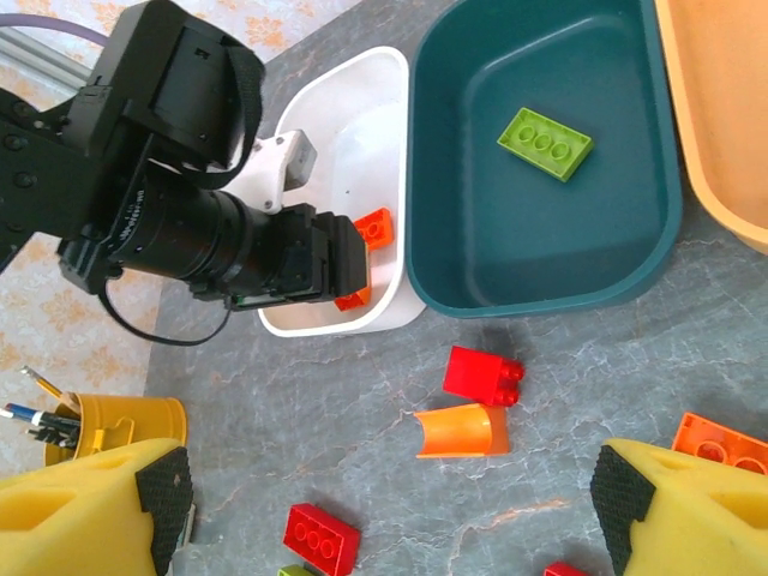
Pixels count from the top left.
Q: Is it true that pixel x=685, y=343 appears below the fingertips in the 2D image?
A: no
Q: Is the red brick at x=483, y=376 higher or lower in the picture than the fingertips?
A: higher
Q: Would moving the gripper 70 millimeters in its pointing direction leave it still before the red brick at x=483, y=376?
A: yes
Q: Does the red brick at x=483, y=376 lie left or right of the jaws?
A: right
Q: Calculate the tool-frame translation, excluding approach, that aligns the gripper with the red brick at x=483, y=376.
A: right: 60 millimeters; down: 113 millimeters
